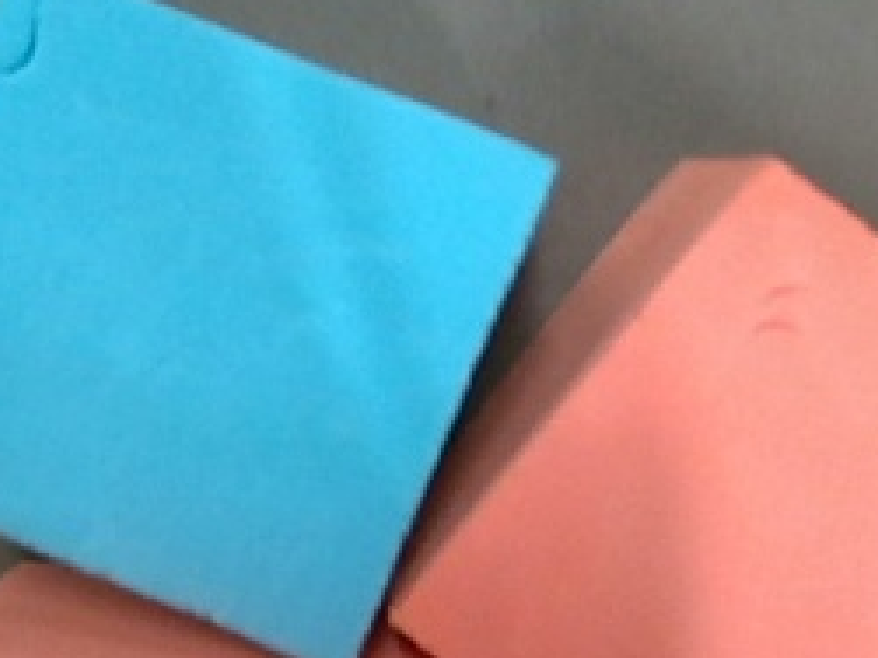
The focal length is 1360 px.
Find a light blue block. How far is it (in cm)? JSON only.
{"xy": [211, 271], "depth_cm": 14.2}
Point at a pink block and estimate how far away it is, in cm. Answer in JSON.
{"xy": [799, 551], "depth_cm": 13.6}
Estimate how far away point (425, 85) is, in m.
0.195
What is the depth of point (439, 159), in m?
0.138
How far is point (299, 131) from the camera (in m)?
0.139
